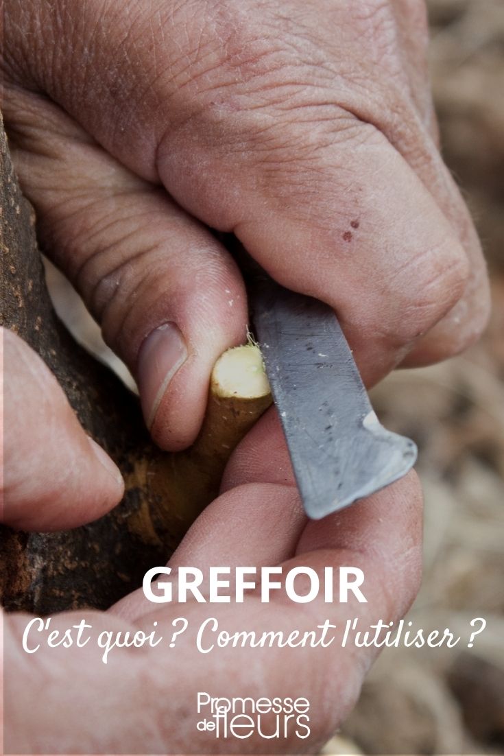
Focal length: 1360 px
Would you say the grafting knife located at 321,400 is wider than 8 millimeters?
Yes.

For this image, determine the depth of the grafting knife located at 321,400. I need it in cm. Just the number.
28.0

